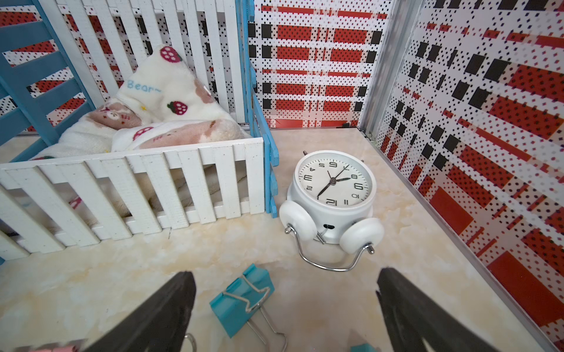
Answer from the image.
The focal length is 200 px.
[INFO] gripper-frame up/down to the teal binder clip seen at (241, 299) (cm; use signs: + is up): -7.5
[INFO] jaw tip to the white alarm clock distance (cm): 12.8
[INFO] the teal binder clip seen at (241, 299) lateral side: left
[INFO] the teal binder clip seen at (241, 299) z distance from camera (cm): 16.6
